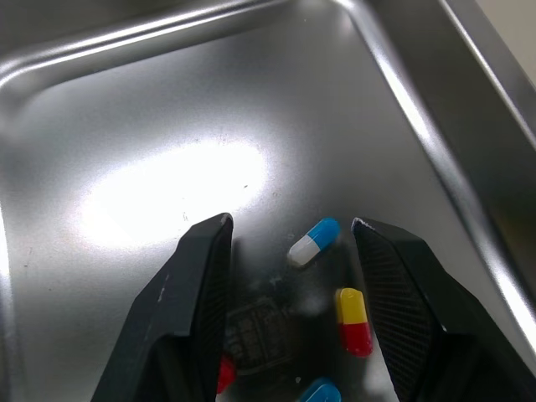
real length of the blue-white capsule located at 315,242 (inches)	0.8
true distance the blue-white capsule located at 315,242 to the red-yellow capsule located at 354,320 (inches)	1.1
